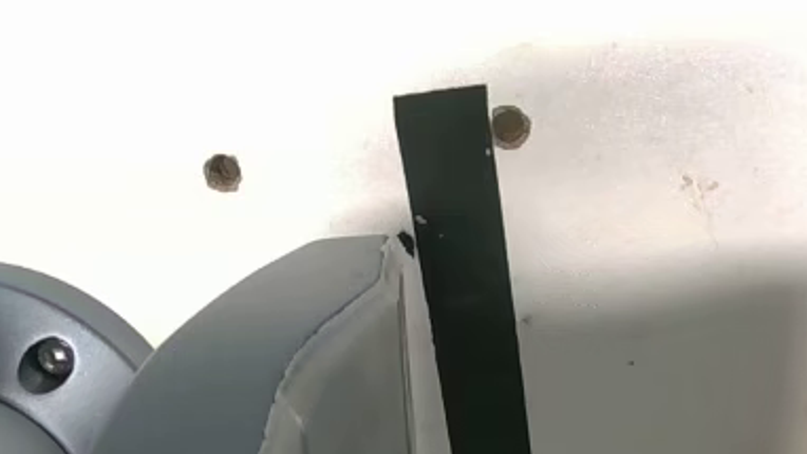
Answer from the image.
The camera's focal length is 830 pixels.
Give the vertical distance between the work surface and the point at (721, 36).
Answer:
It's 0.0 cm up.
